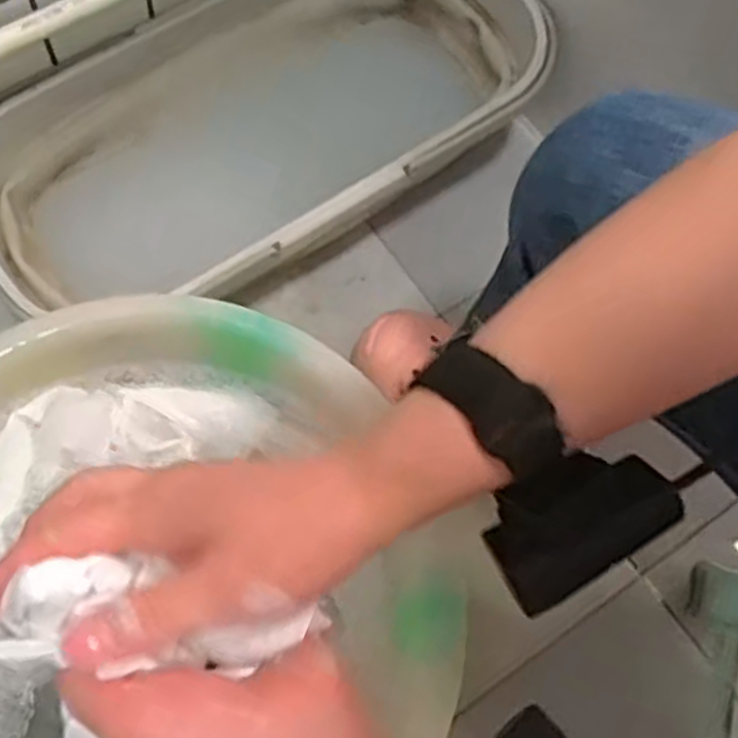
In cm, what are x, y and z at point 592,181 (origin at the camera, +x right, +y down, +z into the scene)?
(9.5, -8.0, 36.2)

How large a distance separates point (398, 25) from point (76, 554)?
27.98 inches

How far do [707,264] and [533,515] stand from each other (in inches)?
4.17

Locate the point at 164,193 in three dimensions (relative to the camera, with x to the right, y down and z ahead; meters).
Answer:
(-0.206, -0.176, 0.814)

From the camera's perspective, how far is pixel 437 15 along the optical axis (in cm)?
83.8

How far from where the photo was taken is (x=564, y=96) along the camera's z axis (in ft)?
2.681

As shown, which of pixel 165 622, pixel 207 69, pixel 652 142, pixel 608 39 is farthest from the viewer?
pixel 207 69

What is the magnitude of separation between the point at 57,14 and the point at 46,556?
0.485 m

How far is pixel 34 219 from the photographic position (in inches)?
29.02

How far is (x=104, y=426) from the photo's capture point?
2.147 feet

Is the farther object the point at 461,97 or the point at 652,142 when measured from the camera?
the point at 461,97

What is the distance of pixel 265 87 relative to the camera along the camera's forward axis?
2.710 ft

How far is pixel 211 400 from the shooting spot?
2.224 feet

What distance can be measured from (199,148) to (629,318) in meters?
0.623

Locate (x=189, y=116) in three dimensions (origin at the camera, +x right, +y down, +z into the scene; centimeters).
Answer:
(-17.9, -25.2, 81.1)

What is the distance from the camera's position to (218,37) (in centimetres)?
79.1

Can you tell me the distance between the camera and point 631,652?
0.745 metres

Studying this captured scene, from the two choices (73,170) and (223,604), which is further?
(73,170)

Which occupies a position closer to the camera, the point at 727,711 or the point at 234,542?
the point at 234,542

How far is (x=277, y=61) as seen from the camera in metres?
0.817

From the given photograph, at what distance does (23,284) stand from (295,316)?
0.822 ft

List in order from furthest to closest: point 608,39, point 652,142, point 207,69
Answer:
point 207,69
point 608,39
point 652,142

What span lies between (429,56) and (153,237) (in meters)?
0.338
